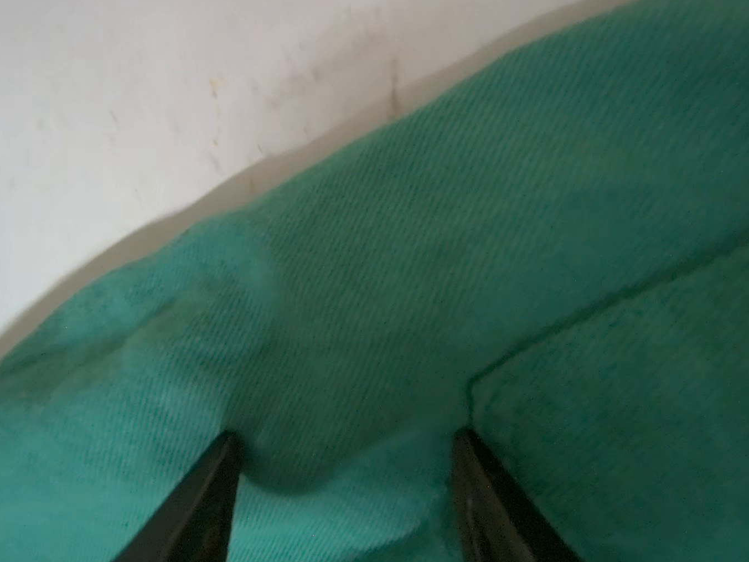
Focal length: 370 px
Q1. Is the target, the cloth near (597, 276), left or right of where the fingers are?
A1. I'd say right.

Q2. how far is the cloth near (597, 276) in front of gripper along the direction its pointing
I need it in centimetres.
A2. 0.6 cm ahead.

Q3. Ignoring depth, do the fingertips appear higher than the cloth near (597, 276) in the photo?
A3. No.

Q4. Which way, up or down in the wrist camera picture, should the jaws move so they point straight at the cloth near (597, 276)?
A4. Shift up.

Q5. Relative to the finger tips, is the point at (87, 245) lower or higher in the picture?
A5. In the picture, the point at (87, 245) appears higher than the finger tips.

